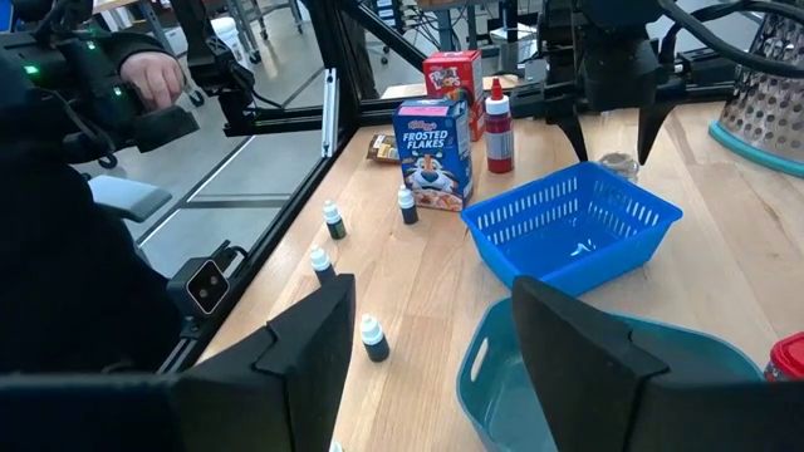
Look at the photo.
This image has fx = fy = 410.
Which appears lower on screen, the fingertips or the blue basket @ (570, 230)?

the fingertips

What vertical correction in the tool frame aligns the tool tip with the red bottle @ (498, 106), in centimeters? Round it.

2 centimeters up

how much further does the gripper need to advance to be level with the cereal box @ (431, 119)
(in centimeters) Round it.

approximately 34 centimeters

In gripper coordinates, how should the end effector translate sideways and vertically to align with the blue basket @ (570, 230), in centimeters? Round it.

17 centimeters right and 10 centimeters down

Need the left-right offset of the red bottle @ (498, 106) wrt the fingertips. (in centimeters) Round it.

10 centimeters right

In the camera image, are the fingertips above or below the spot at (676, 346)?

above

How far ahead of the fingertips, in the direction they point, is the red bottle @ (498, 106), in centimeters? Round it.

approximately 40 centimeters

